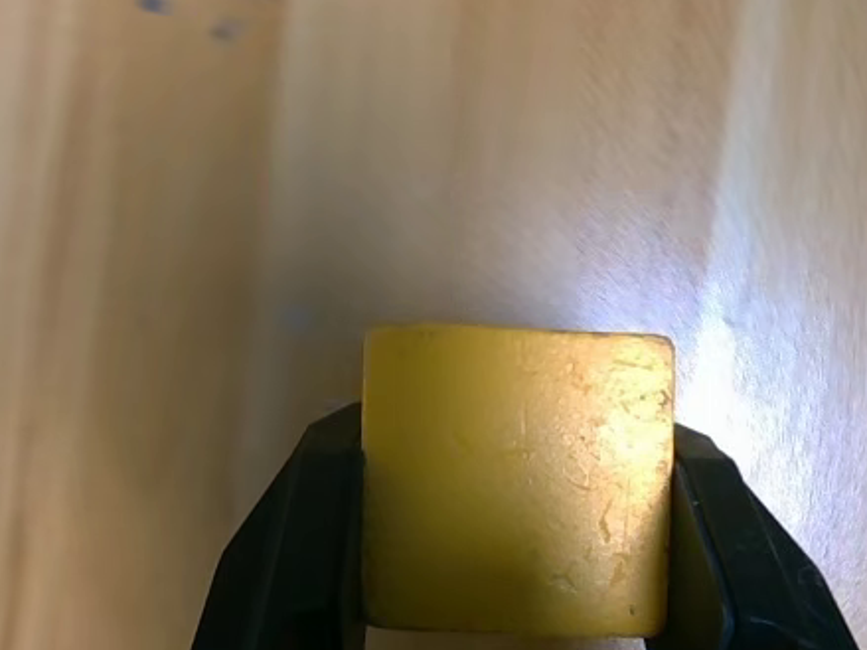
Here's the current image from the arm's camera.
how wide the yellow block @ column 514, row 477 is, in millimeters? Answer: Roughly 38 mm.
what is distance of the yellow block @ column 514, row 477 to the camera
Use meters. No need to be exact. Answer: That's 0.09 m.
